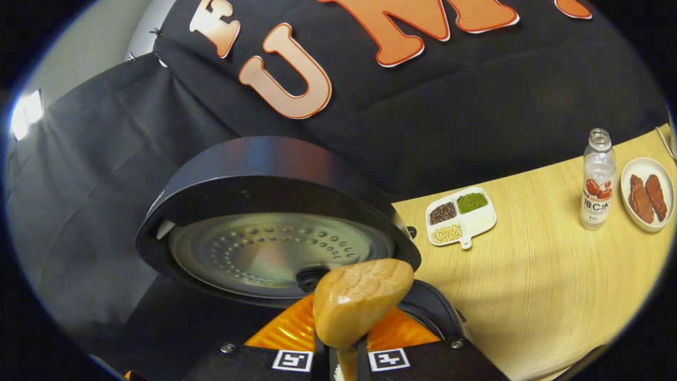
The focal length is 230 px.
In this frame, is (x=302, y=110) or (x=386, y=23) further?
(x=302, y=110)

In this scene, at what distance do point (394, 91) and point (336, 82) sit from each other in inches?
6.02

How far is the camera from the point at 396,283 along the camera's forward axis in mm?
86

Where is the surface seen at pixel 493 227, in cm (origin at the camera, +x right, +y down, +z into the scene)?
(31.6, 8.7, 38.3)

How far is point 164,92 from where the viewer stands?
72.0 cm

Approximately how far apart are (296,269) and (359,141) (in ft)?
1.700

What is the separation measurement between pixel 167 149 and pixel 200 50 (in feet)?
1.618

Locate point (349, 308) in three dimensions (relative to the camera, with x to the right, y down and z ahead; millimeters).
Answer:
(4, 53, 79)

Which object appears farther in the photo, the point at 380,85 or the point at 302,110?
the point at 302,110

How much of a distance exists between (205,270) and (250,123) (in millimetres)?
698

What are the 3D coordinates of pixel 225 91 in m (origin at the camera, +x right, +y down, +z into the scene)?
(-0.405, -0.399, 0.674)

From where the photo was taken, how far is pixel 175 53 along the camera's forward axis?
593 millimetres

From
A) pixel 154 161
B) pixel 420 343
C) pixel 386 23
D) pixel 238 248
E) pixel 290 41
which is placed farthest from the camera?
pixel 154 161

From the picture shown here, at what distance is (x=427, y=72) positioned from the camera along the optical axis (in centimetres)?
41.7

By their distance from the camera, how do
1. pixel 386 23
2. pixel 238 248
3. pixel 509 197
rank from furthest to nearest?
pixel 509 197
pixel 386 23
pixel 238 248

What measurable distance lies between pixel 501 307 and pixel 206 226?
0.396 metres

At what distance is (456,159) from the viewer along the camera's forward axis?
548mm

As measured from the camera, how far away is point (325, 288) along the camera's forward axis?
8.9cm

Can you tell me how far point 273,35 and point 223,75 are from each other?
275 millimetres

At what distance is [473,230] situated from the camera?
402 millimetres

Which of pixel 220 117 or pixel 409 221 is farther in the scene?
pixel 220 117

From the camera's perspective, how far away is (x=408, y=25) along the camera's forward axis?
34.5cm

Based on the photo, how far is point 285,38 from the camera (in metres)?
0.469
